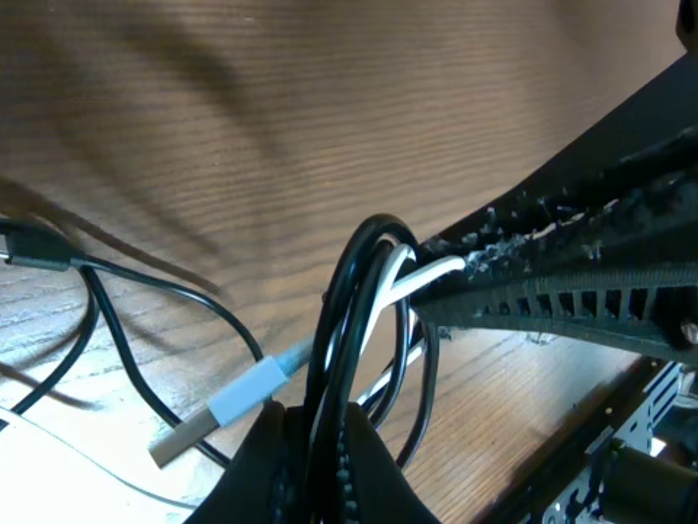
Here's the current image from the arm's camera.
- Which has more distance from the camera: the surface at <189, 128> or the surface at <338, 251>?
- the surface at <338, 251>
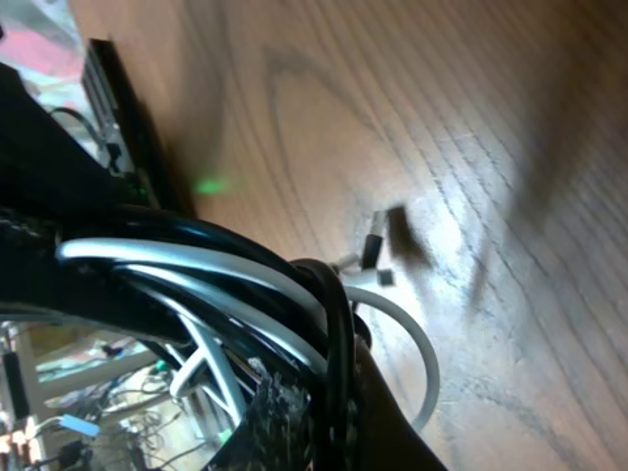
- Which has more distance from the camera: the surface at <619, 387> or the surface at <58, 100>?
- the surface at <58, 100>
